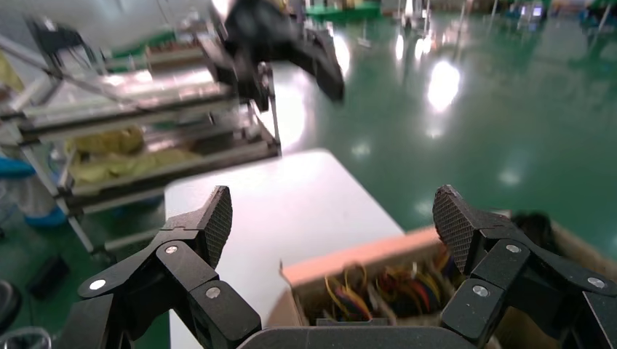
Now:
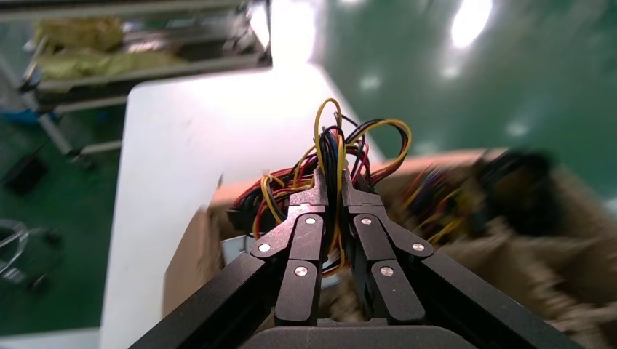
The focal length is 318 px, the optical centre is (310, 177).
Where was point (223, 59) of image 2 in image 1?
[235, 149]
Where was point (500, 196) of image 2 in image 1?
hidden
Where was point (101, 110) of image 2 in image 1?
[120, 207]
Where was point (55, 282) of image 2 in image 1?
out of view
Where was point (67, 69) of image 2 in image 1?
[99, 174]
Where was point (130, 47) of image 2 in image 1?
[149, 147]
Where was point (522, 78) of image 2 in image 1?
[502, 133]
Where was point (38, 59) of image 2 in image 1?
[71, 167]
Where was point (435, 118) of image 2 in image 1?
[432, 178]
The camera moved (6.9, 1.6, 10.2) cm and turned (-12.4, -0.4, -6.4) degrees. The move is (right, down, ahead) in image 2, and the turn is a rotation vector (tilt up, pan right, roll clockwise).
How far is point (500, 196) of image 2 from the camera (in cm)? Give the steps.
Same point in image 1: hidden, so can't triangulate
Estimated depth ~ 36.8 cm
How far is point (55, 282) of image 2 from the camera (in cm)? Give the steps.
Same point in image 1: out of view, so can't triangulate
Estimated depth ~ 133.8 cm
